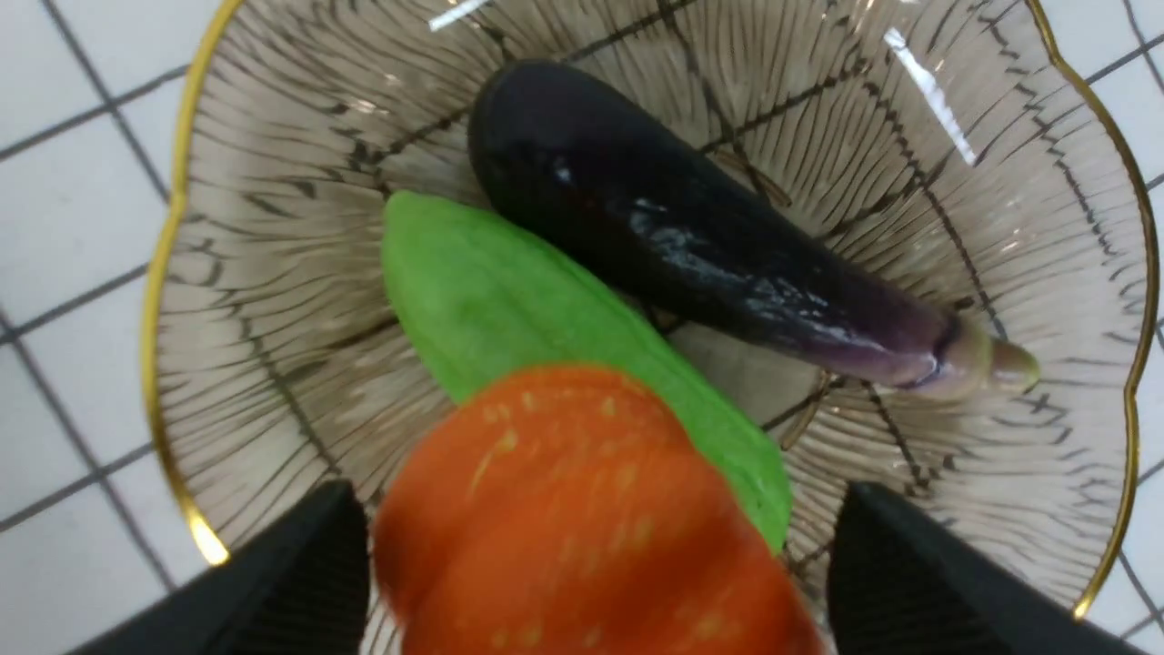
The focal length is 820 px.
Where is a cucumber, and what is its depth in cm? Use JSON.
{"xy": [473, 291], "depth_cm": 17.6}
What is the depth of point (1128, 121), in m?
0.269
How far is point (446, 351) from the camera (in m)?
0.178
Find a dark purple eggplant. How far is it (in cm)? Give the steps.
Location: (682, 236)
Edge pixels: (477, 98), (920, 390)
Span in pixels = sqrt((920 - 477)**2 + (390 - 98)**2) = 531 px
Actual span ~ 12.4 cm
Distance = focal length * actual span / span in pixels = 820 * 12.4 / 531 = 19.1 cm
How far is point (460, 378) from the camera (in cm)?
17.8
